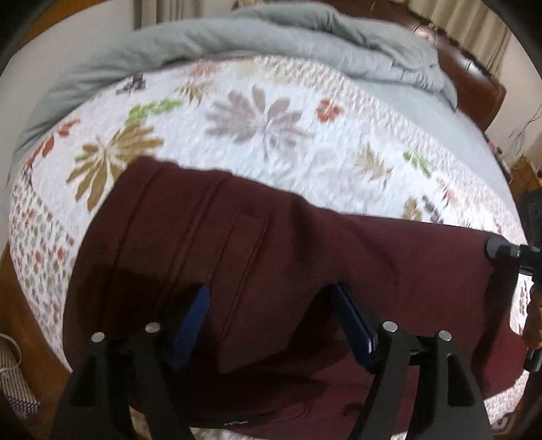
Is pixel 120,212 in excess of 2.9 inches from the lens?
yes
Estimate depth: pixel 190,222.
about 0.123 metres
